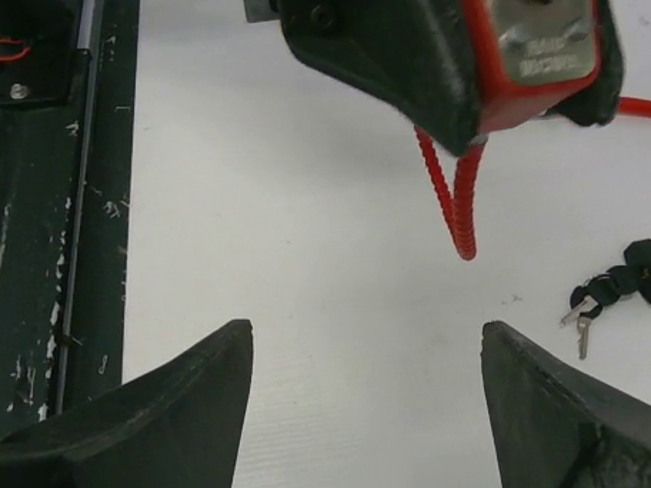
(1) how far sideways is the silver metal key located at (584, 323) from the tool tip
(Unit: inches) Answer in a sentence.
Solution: That's 5.8 inches to the right.
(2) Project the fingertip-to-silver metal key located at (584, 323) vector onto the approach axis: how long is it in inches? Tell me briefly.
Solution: 5.2 inches in the pointing direction.
